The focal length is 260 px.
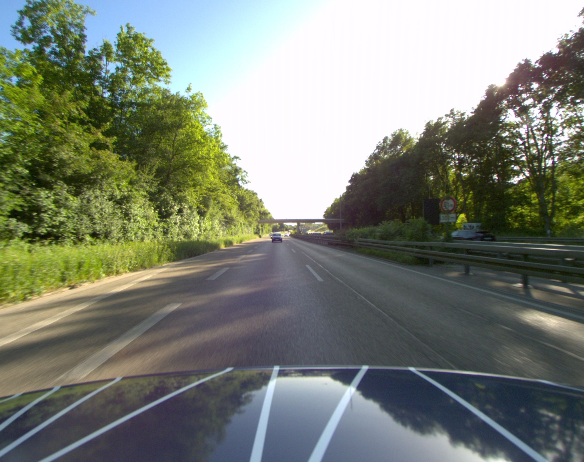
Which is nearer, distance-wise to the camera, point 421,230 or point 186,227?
point 421,230

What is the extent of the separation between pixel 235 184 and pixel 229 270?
34.1 metres

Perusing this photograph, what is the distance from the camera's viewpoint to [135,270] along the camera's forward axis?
1104 cm

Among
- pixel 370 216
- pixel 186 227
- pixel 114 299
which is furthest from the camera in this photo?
pixel 370 216

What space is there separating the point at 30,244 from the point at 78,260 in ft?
15.0

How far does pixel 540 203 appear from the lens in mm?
32009

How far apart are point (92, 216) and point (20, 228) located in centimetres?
321

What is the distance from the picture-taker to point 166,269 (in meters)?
11.9

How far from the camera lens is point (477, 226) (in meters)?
31.1

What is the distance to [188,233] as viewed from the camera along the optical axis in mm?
24680

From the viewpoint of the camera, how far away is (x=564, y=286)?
18.4 feet

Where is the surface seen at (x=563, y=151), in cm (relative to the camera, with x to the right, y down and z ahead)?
(2740, -805, 2849)

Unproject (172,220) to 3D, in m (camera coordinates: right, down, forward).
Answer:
(-10.32, -0.90, 21.91)

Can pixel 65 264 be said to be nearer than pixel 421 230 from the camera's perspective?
Yes

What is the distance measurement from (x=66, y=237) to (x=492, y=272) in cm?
1608

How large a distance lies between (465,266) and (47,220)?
15.6m

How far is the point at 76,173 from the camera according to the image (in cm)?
1246

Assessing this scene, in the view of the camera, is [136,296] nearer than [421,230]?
Yes

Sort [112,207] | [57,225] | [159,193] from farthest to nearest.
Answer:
[159,193]
[112,207]
[57,225]

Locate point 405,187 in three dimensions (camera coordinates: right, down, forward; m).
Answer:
(17.42, -6.69, 42.02)

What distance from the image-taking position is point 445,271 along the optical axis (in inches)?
416

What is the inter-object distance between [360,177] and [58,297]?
55.6 metres

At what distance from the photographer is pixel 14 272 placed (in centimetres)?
617
